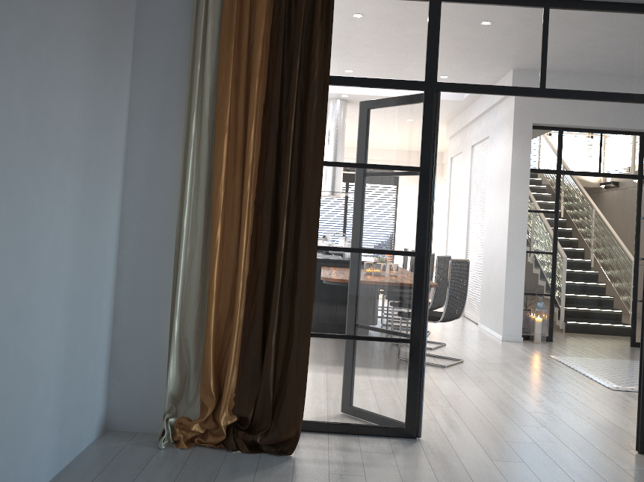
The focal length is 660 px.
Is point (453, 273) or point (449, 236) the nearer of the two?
point (453, 273)

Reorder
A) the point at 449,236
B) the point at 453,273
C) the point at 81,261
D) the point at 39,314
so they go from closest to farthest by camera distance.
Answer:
the point at 39,314 → the point at 81,261 → the point at 453,273 → the point at 449,236

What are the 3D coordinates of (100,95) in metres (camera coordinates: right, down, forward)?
(-1.12, -0.73, 3.30)

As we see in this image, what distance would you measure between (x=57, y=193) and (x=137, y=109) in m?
1.07

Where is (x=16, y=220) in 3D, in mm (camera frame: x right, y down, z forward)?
(-1159, -78, 2497)

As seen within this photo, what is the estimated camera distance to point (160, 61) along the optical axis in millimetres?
3770

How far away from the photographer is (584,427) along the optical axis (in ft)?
14.8

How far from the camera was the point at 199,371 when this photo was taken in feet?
12.3

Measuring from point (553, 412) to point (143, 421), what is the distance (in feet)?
9.51

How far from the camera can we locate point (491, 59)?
399cm

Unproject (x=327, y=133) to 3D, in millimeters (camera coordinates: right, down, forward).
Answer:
(34, -656, 3993)

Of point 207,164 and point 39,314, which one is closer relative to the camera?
point 39,314

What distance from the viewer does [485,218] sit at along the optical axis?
9.30m

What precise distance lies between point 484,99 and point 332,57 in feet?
19.8

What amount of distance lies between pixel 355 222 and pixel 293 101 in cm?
84

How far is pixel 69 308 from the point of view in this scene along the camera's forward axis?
10.2 ft

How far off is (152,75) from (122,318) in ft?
4.60

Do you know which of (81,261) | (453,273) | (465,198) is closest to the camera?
(81,261)

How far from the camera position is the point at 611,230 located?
1014cm

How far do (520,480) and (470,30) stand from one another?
2.56 metres

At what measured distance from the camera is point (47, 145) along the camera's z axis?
8.92 ft

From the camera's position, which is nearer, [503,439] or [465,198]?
[503,439]

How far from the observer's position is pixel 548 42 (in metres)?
3.98
